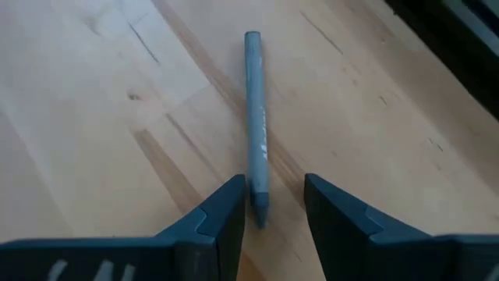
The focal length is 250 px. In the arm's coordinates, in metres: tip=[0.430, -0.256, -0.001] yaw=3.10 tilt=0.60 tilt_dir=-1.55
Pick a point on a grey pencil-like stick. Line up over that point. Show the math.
Grey pencil-like stick: pixel (255, 89)
Going straight down, the gripper lands at: (278, 184)
Offset right in the picture ~ -0.011 m
Offset up in the picture ~ 0.041 m
Picture right, in the arm's axes = (cos(yaw), sin(yaw)) = (cos(3.10), sin(3.10)) = (-0.999, 0.042)
Picture up, in the arm's axes = (-sin(yaw), cos(yaw)) = (-0.042, -0.999)
Move = offset right * picture right + offset up * picture up = -0.011 * (-0.999, 0.042) + 0.041 * (-0.042, -0.999) = (0.009, -0.041) m
Goal = tip + move = (0.430, -0.256) + (0.009, -0.041) = (0.439, -0.297) m
Length of the move = sqrt(0.009**2 + (-0.041)**2) = 0.042 m
Already lined up (within 0.02 m)? 0.042 >= 0.02, so no
